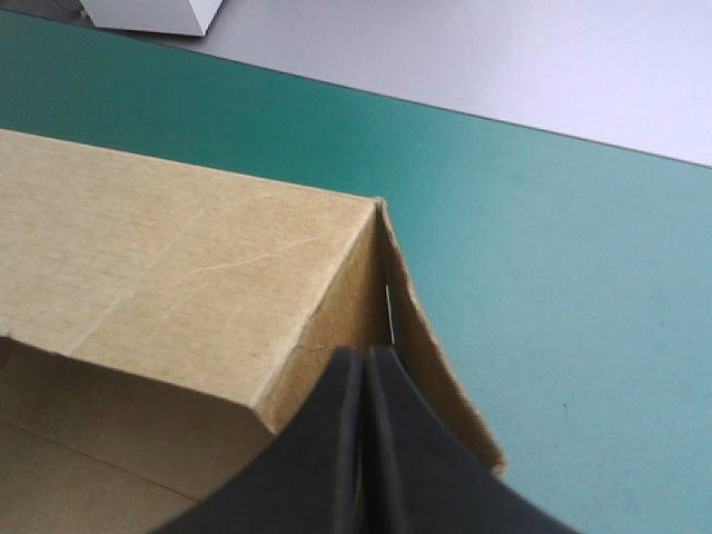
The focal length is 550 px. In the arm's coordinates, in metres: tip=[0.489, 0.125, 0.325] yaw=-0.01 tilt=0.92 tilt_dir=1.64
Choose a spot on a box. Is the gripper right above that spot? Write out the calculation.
Box: at (179, 299)
Going straight down, the gripper lands at: (395, 510)
Gap right in the picture ≈ -0.054 m
Gap up in the picture ≈ 0.031 m
Picture right, in the arm's axes = (cos(yaw), sin(yaw)) = (cos(-0.01), sin(-0.01)) = (1.000, -0.010)
Picture up, in the arm's axes = (-sin(yaw), cos(yaw)) = (0.010, 1.000)
Move = gap right · picture right + gap up · picture up = -0.054 · (1.000, -0.010) + 0.031 · (0.010, 1.000) = (-0.054, 0.032) m
Goal = tip + move = (0.489, 0.125) + (-0.054, 0.032) = (0.435, 0.157) m
Distance to move = √((-0.054)² + 0.032²) = 0.063 m
Lined up (within 0.02 m)? 0.063 ≥ 0.02, so no
